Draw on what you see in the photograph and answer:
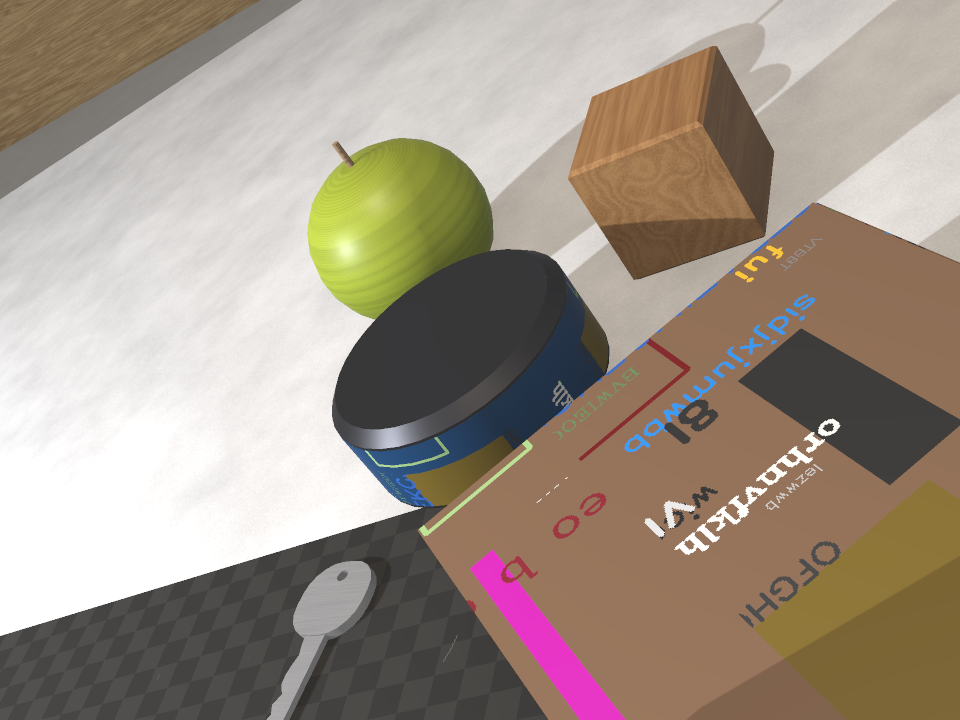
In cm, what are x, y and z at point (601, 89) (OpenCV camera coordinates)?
(5.1, -11.4, 56.1)

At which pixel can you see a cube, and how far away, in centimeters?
(674,165), 40.2 centimeters

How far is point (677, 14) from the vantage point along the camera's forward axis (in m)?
0.574

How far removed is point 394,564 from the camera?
1.295 ft

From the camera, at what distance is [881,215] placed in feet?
1.277

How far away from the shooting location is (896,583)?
0.250 m

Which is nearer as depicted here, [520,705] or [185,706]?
[520,705]

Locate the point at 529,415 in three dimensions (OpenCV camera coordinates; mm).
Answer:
(14, 16, 377)

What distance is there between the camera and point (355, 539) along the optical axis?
1.364 feet

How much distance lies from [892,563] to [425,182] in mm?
249

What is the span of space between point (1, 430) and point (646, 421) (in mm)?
435

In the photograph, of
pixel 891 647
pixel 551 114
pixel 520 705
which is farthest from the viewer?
pixel 551 114

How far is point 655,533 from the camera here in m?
0.296

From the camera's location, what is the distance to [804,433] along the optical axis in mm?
293

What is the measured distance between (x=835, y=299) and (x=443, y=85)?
1.259 feet

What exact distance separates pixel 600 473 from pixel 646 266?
12.5 cm

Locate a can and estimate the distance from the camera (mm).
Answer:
(466,372), 381 mm

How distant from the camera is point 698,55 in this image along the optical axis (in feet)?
1.388

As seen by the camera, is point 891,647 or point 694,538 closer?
point 891,647
